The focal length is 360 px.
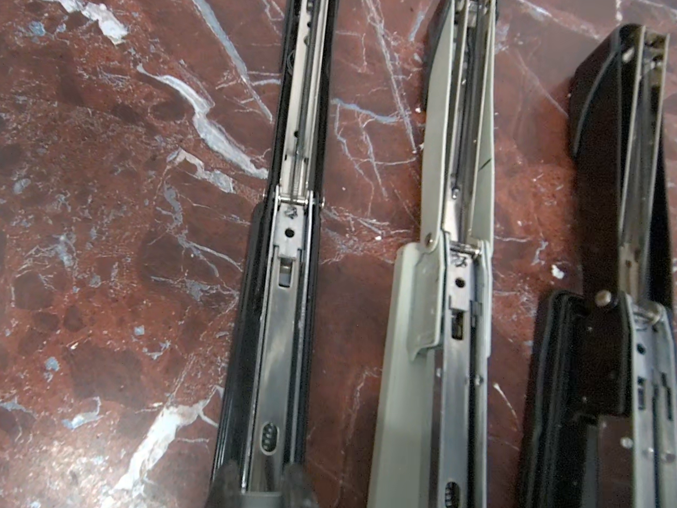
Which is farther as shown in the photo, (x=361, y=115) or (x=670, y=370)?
(x=361, y=115)

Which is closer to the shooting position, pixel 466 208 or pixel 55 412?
pixel 55 412

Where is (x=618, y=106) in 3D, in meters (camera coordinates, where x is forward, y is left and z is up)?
(0.207, -0.125, 0.063)

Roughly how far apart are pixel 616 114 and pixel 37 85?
0.28 m

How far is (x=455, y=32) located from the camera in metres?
0.20

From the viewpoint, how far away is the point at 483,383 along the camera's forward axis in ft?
0.47

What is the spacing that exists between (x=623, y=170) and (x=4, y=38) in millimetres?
311

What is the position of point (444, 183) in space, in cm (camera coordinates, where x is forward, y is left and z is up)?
(17.2, -4.3, 2.8)

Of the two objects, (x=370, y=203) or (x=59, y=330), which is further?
(x=370, y=203)

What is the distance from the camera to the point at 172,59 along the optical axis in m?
0.19

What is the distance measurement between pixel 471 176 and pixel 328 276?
73mm

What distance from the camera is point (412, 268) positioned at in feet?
0.57

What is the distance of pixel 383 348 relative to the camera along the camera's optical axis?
6.64 inches

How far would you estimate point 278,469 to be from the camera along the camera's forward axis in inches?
4.59

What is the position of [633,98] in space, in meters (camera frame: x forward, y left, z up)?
(0.207, -0.130, 0.066)

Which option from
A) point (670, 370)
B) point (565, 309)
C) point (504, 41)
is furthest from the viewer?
point (504, 41)

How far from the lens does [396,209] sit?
192 mm

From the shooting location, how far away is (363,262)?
179 mm

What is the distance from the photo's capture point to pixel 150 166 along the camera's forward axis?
166 millimetres

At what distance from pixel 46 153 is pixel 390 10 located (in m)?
0.21

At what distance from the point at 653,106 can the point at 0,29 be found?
329mm

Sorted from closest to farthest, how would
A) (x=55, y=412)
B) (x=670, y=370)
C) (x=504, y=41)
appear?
(x=55, y=412) → (x=670, y=370) → (x=504, y=41)

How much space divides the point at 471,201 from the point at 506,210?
1.75 inches
